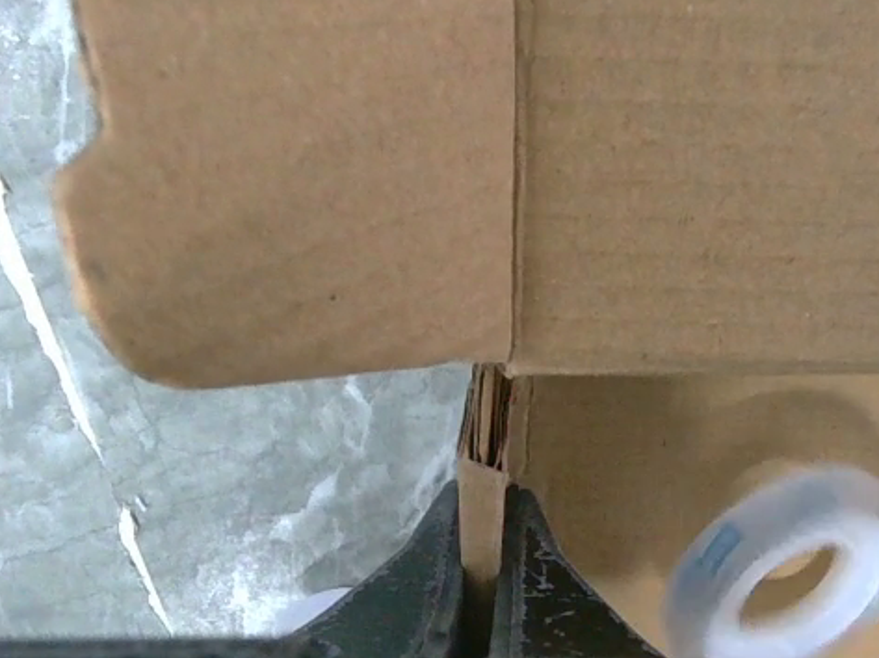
Q: With the least rotation, the arm should get the tape roll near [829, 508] off the edge of the image. Should the camera yaw right or left?
A: Left
Q: If the paper box near [857, 210] swapped spots with whatever lies at the centre of the frame, would the centre item head left or right?
A: Right
Q: If I flick the paper box near [857, 210] sideways toward whichever left-or-right border of the image is farthest, does it go right or left?
A: Left
